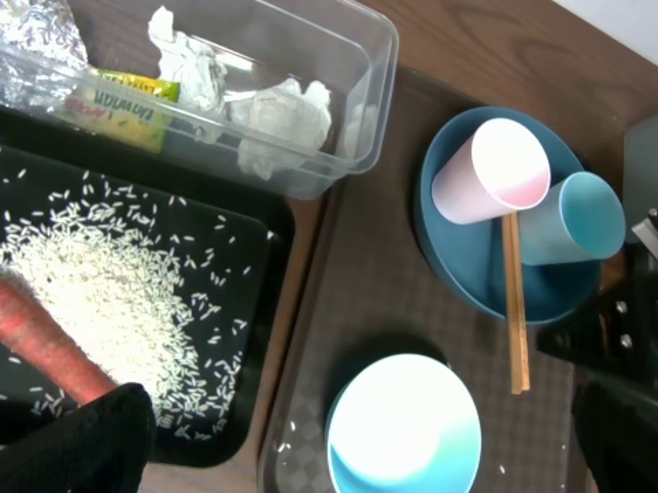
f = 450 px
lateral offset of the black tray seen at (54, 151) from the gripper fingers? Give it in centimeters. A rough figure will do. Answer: It's 21 cm to the left.
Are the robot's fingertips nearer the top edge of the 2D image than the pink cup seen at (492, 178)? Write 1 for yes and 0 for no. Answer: 0.
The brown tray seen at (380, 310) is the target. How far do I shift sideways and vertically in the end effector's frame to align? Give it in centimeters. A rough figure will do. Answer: Move 2 cm to the right and 14 cm down.
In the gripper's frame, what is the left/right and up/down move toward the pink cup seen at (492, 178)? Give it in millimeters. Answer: Aligning the claw with the pink cup seen at (492, 178) in the gripper's frame takes 105 mm to the right and 35 mm down.
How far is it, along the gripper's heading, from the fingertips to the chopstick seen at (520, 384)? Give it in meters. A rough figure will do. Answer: Approximately 0.18 m.
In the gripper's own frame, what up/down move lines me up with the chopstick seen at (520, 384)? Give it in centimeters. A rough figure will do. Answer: The TCP, moving up or down in the tool frame to center on the chopstick seen at (520, 384), needs to go 16 cm down.
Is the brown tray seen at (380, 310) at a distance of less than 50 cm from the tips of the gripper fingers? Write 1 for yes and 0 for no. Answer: 1
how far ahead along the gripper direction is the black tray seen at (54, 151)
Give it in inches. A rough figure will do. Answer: Roughly 9 in.
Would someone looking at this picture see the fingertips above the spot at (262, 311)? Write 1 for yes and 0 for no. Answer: 0.
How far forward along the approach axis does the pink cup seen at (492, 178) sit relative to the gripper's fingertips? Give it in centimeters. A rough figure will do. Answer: Around 27 cm forward.
